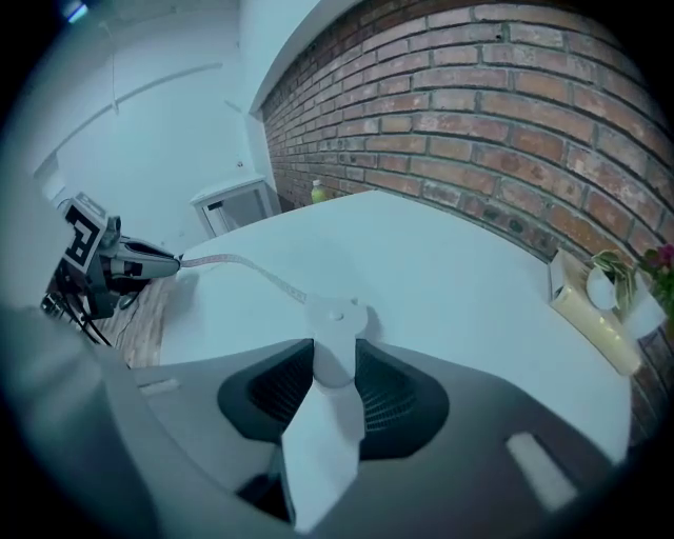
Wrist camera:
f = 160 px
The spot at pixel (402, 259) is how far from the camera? 23.4cm
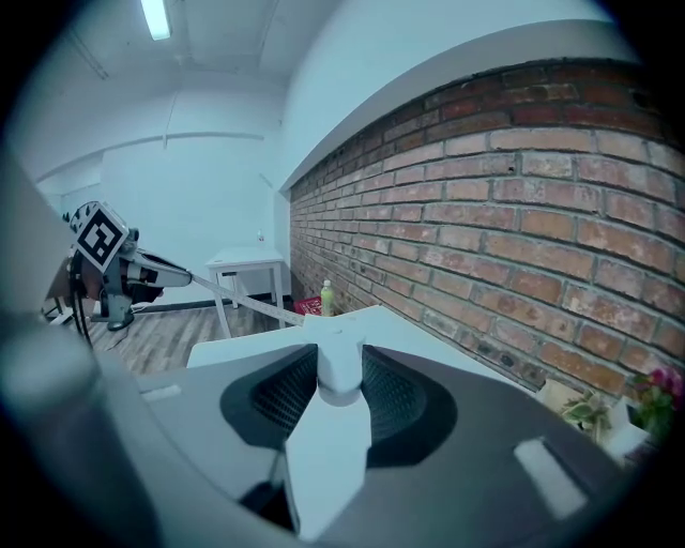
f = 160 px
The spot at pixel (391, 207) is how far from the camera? 51.9cm
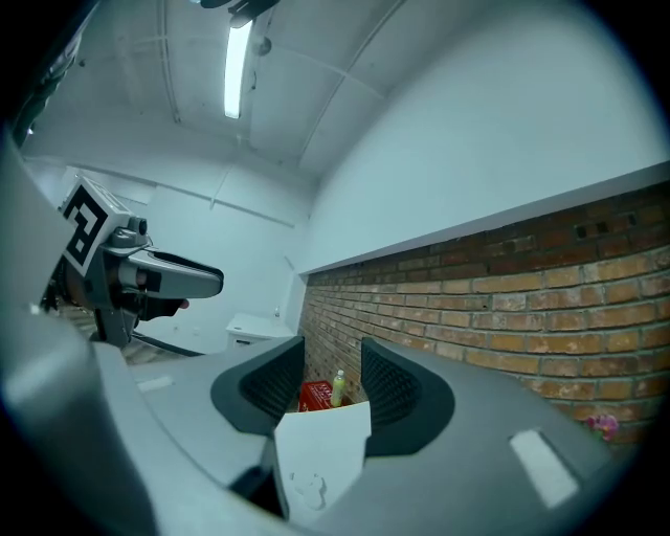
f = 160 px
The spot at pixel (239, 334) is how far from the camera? 107.8cm
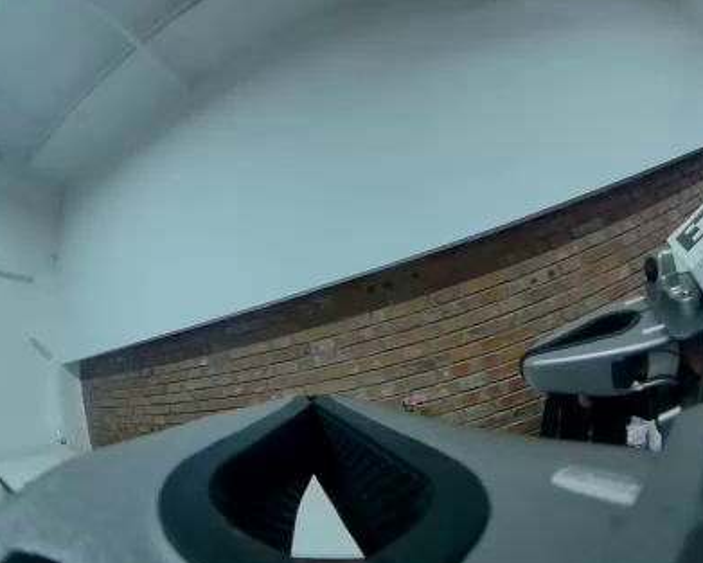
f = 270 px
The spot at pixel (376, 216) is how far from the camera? 104.1cm
